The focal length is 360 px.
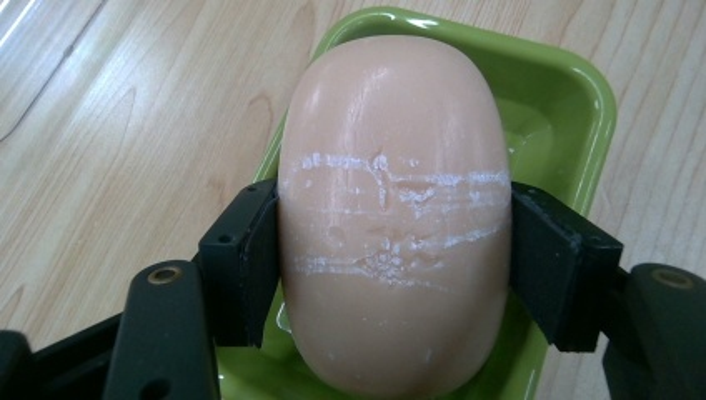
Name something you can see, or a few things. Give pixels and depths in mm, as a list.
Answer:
- pink soap bar (395, 149): 77 mm
- green soap dish (583, 92): 103 mm

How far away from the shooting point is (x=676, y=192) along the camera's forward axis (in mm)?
126

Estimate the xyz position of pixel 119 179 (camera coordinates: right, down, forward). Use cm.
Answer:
(-10.5, -0.9, 16.1)

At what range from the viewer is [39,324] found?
150 mm

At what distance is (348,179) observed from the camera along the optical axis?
7.8 centimetres

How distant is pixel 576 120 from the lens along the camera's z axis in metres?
0.107

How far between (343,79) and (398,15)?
0.052 m

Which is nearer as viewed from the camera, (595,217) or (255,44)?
(595,217)

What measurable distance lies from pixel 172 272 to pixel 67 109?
0.160 metres

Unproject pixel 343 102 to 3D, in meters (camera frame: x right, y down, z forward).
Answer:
(-0.002, -0.022, 0.081)

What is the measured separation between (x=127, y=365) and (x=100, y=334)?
0.020 meters

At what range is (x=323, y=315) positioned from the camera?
8.1 centimetres

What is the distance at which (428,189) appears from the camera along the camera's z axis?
0.076 meters

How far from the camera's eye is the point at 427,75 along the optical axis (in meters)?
0.081

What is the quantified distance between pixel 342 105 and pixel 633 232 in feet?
0.377

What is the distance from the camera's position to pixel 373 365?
0.260 feet

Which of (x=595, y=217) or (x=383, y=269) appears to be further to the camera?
(x=595, y=217)

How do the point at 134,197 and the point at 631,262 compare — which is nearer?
the point at 631,262
